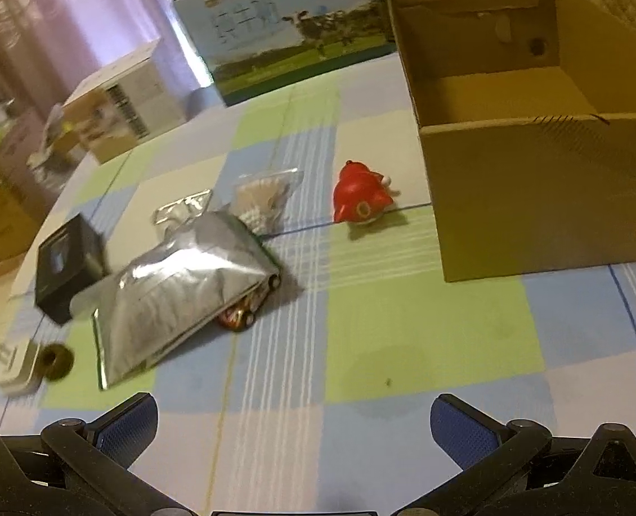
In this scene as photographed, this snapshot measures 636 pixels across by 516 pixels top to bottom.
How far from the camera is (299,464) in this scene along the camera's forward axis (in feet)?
0.791

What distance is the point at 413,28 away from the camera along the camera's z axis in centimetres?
45.4

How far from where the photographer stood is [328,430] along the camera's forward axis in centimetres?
25.3

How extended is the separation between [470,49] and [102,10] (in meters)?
1.477

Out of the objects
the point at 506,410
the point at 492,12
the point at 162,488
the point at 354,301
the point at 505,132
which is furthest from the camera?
the point at 492,12

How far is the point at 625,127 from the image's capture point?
18.1 cm

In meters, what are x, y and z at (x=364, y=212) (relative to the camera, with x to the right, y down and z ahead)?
(0.039, -0.037, 0.344)

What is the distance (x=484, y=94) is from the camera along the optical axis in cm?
45.1

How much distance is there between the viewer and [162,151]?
60.5 centimetres

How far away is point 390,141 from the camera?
44.3cm

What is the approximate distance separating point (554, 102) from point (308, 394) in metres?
0.415

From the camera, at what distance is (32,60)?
54.17 inches

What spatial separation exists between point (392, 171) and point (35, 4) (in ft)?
5.646

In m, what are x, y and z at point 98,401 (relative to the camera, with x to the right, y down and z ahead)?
(-0.195, 0.125, 0.324)

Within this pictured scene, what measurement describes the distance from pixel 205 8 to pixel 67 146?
2.685 feet

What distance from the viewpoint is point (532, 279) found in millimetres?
278

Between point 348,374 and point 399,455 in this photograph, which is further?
point 348,374

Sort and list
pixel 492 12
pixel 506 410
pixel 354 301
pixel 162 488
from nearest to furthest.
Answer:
pixel 506 410
pixel 162 488
pixel 354 301
pixel 492 12

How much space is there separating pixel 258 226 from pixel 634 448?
0.355 meters

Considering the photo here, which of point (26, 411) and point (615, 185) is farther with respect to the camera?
point (26, 411)

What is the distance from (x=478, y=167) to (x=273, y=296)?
19.5 centimetres

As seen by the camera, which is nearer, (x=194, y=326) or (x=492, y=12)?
(x=194, y=326)

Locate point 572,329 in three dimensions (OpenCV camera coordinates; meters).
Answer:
(0.171, 0.043, 0.243)
